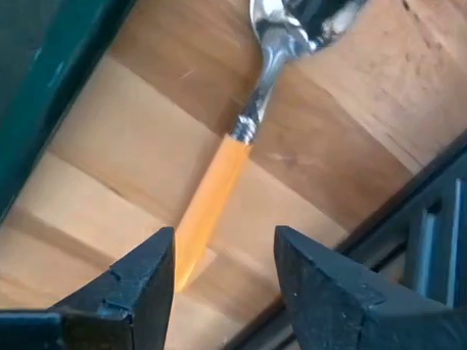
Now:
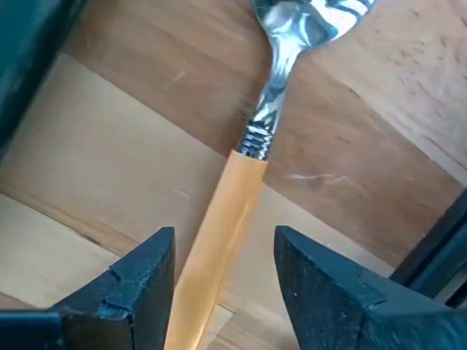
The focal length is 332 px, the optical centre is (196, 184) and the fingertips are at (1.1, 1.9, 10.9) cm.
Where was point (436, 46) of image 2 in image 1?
[401, 60]
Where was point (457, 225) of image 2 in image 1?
[401, 204]
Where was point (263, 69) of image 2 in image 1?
[255, 71]
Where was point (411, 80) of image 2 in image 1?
[377, 86]
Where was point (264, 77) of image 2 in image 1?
[255, 78]
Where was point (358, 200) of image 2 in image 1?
[325, 178]
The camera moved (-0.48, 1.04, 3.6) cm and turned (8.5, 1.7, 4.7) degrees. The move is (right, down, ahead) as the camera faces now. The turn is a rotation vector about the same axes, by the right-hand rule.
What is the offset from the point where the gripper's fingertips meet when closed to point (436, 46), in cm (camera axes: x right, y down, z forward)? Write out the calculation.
Match in image 1: (401, 60)
Lens distortion: small
With the camera's turn undone = (401, 60) rotated by (-8.5, -1.7, -4.7) degrees = (371, 100)
Parallax in x = 371 − 436 = -65 px
Pixels from centre = 371 − 196 = 175 px
Depth = (focal length × move right − pixels from centre × move ahead) / parallax = (332 × (-0.48) − 175 × 3.6) / (-65) = (-159.36 − 630) / (-65) = -789.36 / (-65) = 12.1 cm
Right of the camera ≈ 8.9 cm
Down from the camera ≈ -5.1 cm
Offset = (right, down, depth) − fingertips = (8.9, -5.1, 12.1) − (1.1, 1.9, 10.9) = (7.8, -7.0, 1.2) cm
If I closed now, would that point be between the fingertips? no
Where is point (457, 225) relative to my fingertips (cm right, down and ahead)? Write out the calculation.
Match in image 1: (401, 204)
Lens distortion: small
With the camera's turn undone = (401, 204) rotated by (-8.5, -1.7, -4.7) degrees = (394, 237)
Parallax in x = 394 − 457 = -63 px
Pixels from centre = 394 − 196 = 198 px
Depth = (focal length × move right − pixels from centre × move ahead) / parallax = (332 × (-0.48) − 198 × 3.6) / (-63) = (-159.36 − 712.8) / (-63) = -872.16 / (-63) = 13.8 cm
Right of the camera ≈ 11.0 cm
Down from the camera ≈ 1.7 cm
Offset = (right, down, depth) − fingertips = (11.0, 1.7, 13.8) − (1.1, 1.9, 10.9) = (9.9, -0.2, 2.9) cm
If I closed now, would that point be between the fingertips? no
